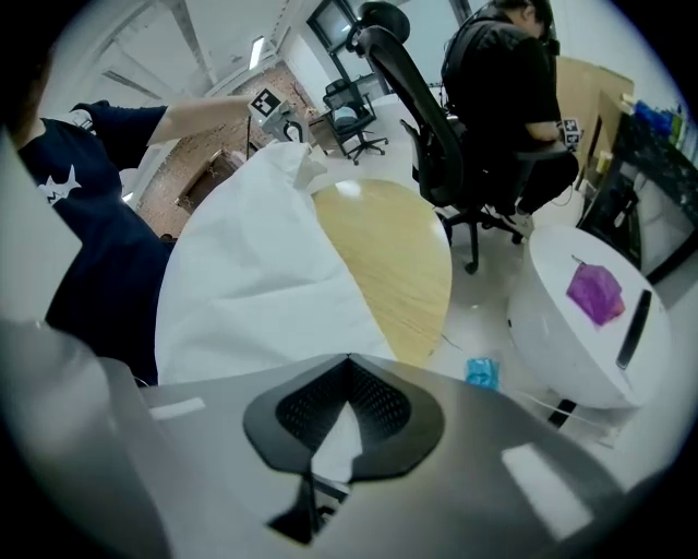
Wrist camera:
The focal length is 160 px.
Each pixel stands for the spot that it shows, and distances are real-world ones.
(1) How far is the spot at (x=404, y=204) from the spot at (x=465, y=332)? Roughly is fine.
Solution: 763 mm
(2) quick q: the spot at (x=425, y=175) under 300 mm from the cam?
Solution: no
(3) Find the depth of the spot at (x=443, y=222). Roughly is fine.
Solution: 794 mm
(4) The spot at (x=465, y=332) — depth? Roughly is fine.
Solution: 710 mm
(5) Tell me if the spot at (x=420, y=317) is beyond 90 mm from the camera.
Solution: yes
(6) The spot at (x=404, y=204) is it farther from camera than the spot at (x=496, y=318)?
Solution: no
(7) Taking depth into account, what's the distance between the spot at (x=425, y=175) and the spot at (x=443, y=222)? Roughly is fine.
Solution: 325 mm
